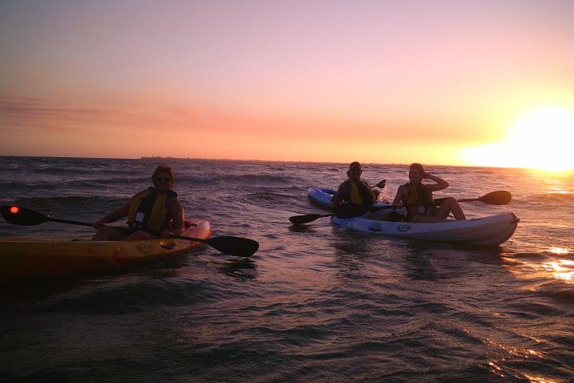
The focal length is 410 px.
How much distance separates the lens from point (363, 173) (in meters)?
46.5

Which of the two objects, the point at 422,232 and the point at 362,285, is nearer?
the point at 362,285

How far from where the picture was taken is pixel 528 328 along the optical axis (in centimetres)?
342

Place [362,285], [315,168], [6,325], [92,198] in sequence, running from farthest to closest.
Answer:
[315,168]
[92,198]
[362,285]
[6,325]

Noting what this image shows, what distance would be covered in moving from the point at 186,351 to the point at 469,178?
44111mm

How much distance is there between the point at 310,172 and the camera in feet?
149

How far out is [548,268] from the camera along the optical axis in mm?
5676

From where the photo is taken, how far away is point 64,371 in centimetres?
263

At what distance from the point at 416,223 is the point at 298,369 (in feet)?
20.4

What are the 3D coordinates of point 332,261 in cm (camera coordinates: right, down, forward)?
(71, 108, 629)

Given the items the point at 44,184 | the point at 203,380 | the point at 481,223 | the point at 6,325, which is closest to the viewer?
the point at 203,380

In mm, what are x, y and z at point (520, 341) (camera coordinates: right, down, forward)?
(1815, 1160, 3148)

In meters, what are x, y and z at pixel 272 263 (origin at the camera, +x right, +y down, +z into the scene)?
(-0.22, 1.08, 6.05)

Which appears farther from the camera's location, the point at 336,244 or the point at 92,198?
the point at 92,198

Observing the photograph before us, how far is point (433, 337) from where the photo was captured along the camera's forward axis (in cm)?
325

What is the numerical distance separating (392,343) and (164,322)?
1964 millimetres

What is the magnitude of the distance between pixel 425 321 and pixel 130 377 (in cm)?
244

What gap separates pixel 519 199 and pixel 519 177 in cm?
3485

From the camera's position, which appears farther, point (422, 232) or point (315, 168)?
point (315, 168)

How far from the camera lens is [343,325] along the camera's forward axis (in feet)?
11.5

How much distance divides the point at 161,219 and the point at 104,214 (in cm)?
616

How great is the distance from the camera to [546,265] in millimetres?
5914

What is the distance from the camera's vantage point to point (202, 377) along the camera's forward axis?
8.48 ft
